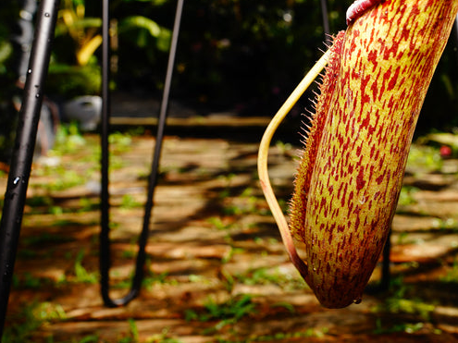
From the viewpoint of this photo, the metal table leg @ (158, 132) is 64.2 cm away.
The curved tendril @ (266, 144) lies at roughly 32.0 cm from the camera.
